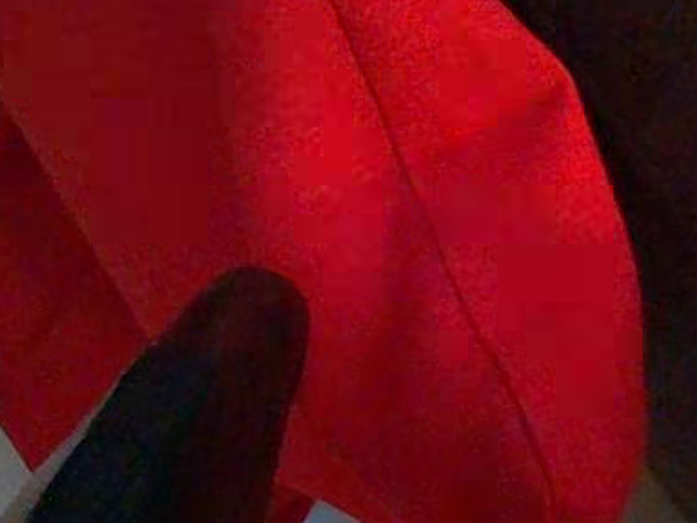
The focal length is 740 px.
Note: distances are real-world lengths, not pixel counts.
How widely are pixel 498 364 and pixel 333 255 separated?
3.2 centimetres

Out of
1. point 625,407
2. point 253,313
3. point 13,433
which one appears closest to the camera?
point 253,313

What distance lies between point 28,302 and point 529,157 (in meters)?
0.423

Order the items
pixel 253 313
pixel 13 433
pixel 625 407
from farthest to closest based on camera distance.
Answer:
pixel 13 433 → pixel 625 407 → pixel 253 313

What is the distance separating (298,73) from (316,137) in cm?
1.1

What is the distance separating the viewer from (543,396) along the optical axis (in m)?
0.107

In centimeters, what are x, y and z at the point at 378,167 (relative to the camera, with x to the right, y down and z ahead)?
(0.5, -1.5, 11.9)

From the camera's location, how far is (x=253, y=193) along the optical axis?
0.427 ft

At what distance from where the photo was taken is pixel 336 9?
0.388 feet

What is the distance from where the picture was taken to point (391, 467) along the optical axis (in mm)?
124

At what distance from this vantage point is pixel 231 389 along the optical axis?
7.5cm

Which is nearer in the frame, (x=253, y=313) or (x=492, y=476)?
(x=253, y=313)

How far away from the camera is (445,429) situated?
115mm

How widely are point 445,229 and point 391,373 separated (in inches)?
0.97

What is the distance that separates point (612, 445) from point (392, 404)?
0.115 ft

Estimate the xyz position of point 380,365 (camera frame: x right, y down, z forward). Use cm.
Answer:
(0.5, 1.7, 11.9)

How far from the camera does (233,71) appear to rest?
0.130 meters

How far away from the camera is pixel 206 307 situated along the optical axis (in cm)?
8.8

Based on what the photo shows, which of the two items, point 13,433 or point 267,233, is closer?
point 267,233

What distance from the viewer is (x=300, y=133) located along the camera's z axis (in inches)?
4.92

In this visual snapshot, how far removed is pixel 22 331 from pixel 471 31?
420 millimetres

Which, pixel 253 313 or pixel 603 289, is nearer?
pixel 253 313

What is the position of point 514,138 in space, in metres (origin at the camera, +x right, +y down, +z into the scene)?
(0.026, -0.019, 0.111)
